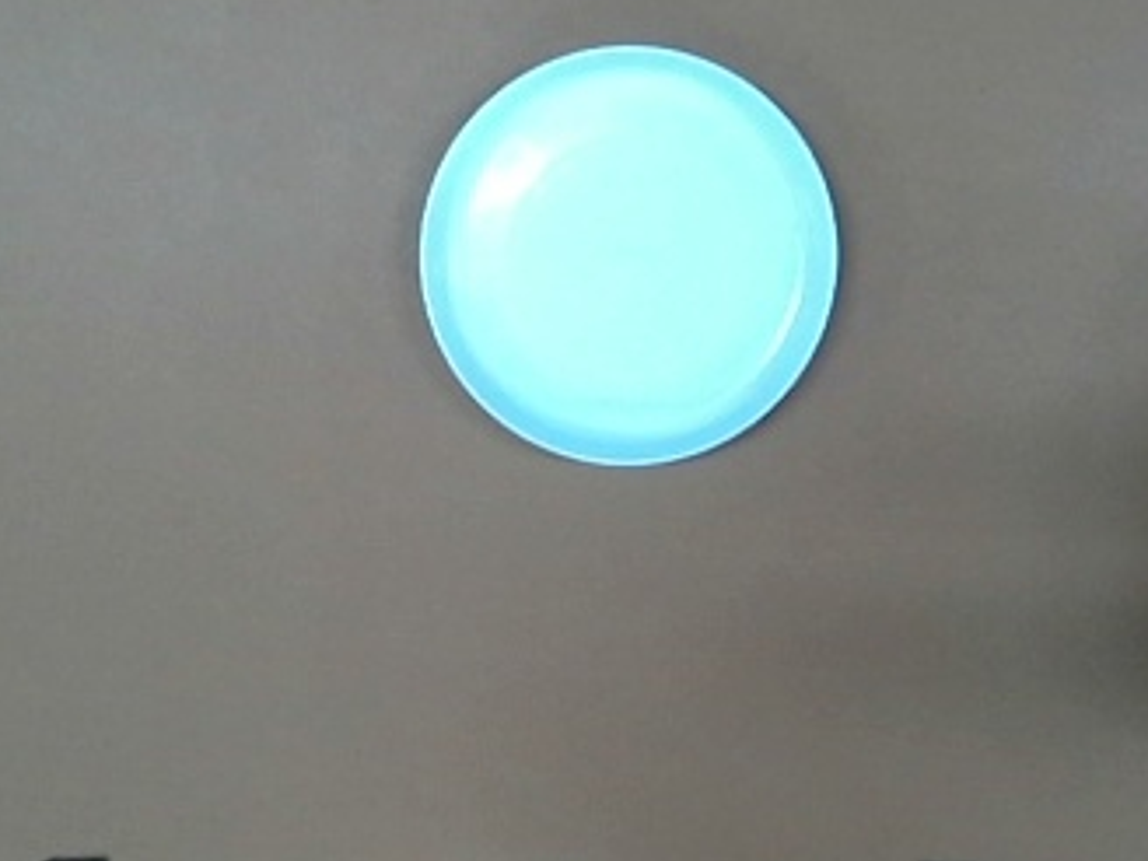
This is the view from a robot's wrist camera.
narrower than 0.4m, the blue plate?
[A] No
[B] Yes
B
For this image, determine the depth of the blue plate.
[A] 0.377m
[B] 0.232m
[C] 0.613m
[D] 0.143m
C
